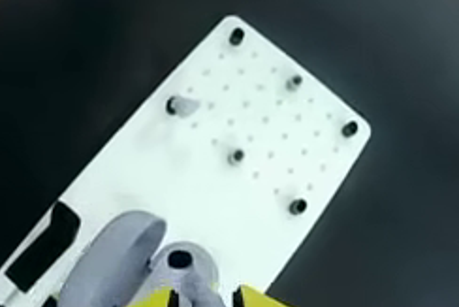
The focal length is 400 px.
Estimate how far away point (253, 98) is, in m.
0.316
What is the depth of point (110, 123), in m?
0.299
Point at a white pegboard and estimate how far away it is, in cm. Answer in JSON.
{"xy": [168, 166], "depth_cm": 29.1}
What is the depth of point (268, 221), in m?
0.294
